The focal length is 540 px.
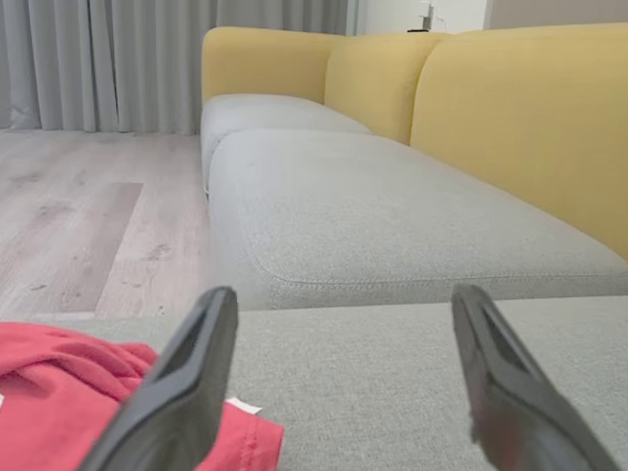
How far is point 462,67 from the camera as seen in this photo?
4.551 ft

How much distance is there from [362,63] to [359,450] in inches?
79.80

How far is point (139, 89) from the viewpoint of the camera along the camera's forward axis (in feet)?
11.28

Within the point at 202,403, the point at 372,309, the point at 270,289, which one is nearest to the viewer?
the point at 202,403

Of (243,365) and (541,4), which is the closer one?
(243,365)

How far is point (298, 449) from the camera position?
0.28 meters

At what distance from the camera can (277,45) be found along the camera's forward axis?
8.879 feet

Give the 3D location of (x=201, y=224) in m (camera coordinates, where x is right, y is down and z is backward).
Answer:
(-0.373, -0.035, -1.835)

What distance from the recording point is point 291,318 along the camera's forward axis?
0.43 meters

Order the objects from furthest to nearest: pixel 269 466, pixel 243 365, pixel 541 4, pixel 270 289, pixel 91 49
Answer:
1. pixel 91 49
2. pixel 541 4
3. pixel 270 289
4. pixel 243 365
5. pixel 269 466

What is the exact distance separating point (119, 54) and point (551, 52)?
2917 millimetres

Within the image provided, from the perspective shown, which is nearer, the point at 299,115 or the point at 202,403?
the point at 202,403

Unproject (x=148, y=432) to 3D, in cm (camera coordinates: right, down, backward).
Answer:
(-2.2, 2.6, -7.1)

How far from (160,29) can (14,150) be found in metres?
1.15

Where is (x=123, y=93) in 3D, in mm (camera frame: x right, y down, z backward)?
(-1162, -866, -3427)

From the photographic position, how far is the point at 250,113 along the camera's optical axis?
6.269ft

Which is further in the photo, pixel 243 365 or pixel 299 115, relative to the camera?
pixel 299 115

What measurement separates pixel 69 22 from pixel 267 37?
132.7cm

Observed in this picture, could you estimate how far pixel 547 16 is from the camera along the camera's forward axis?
1.52 meters

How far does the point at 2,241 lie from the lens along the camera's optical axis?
5.205 ft

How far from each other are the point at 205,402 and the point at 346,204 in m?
0.74

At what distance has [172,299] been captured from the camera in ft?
4.22

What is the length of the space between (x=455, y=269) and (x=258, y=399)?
40.2cm
